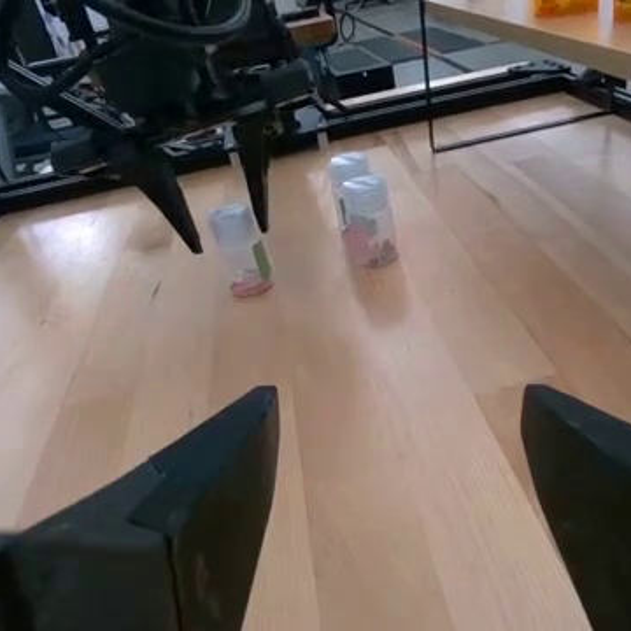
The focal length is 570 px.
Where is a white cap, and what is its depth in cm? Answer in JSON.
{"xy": [365, 190], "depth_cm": 39.7}
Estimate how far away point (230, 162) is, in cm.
69.7
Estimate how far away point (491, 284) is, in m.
0.380
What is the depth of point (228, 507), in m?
0.073
